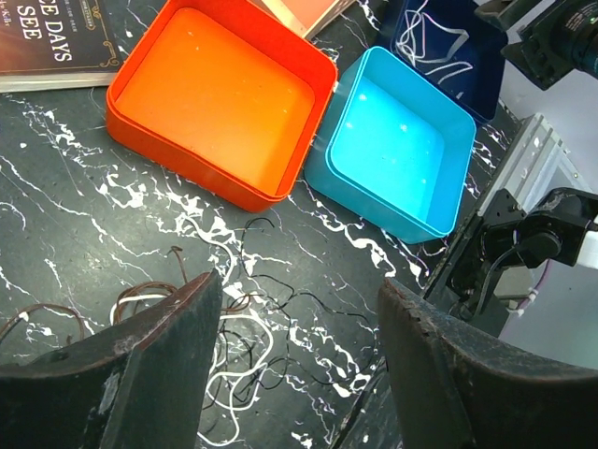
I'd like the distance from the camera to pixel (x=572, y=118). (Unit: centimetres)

Roughly 67.0 centimetres.

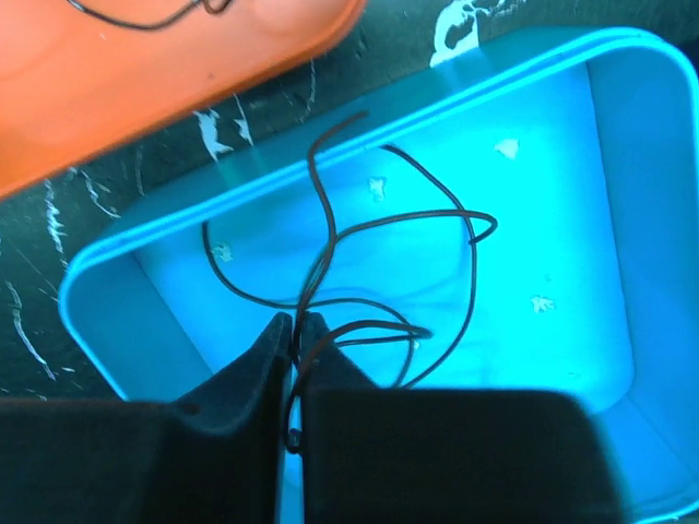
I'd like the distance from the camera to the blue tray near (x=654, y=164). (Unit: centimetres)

Roughly 14.7 centimetres.

